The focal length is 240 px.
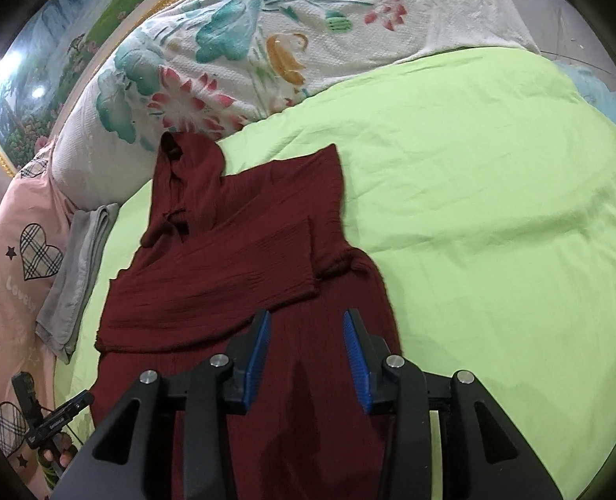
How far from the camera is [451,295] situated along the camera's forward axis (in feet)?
0.456

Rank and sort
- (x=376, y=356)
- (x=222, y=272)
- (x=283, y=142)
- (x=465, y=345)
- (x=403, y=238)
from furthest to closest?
(x=283, y=142) > (x=222, y=272) > (x=403, y=238) > (x=465, y=345) > (x=376, y=356)

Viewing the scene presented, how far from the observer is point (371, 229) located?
207mm

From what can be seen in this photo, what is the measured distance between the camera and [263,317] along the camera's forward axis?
0.111 metres

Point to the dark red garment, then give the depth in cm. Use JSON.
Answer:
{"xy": [301, 407], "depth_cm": 13.3}

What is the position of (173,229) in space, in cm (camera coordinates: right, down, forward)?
(-21.7, -3.5, 34.6)

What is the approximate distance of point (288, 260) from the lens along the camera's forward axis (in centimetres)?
21.6

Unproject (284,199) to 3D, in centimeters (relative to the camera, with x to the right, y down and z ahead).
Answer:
(-2.8, -5.8, 27.7)

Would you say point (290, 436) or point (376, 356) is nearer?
point (376, 356)

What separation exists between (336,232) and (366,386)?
0.149m

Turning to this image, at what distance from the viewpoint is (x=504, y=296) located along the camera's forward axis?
117 mm

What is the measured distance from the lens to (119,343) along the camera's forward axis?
0.865ft

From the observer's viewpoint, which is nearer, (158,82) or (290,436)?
(290,436)

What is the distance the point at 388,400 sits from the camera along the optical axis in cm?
6.4

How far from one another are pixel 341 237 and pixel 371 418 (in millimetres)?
140

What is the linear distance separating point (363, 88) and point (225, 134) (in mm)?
313

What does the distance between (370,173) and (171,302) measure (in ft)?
0.907

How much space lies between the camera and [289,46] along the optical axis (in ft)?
1.138
